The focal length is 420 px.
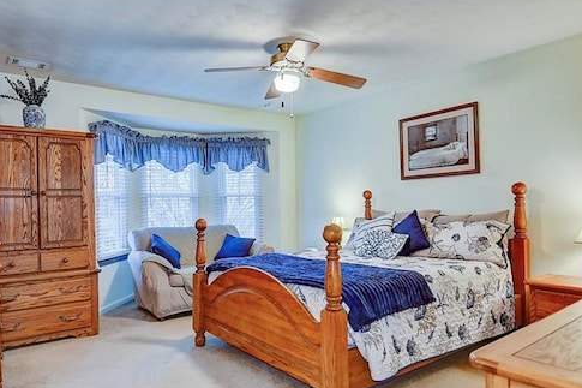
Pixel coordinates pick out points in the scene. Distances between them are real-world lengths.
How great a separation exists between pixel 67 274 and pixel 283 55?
8.46 ft

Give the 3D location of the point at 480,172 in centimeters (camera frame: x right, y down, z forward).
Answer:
(174, -19, 395)

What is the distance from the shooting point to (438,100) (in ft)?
14.0

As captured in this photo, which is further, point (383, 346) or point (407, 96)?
point (407, 96)

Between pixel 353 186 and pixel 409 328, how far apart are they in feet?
9.07

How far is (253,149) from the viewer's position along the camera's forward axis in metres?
5.74

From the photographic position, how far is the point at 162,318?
412 centimetres

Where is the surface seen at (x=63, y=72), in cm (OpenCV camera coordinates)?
(-208, -110, 370)

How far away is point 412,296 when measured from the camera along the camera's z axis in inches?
99.4

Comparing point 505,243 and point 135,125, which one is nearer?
point 505,243

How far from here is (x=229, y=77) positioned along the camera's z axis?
396 centimetres

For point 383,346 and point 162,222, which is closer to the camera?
point 383,346

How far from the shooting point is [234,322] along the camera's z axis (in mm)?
3028

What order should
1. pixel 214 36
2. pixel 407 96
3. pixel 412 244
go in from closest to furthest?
pixel 214 36 → pixel 412 244 → pixel 407 96

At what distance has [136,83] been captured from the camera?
161 inches

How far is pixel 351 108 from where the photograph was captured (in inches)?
203

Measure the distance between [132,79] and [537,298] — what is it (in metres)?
3.90

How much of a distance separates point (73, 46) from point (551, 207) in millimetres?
3950

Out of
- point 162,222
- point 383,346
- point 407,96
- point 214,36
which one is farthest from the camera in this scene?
point 162,222

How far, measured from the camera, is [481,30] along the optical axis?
10.2ft

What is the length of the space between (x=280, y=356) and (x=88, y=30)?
2546 millimetres

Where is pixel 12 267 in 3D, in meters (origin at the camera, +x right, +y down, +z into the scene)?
(-2.29, 0.60, 3.27)

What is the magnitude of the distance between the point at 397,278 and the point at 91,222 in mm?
2703
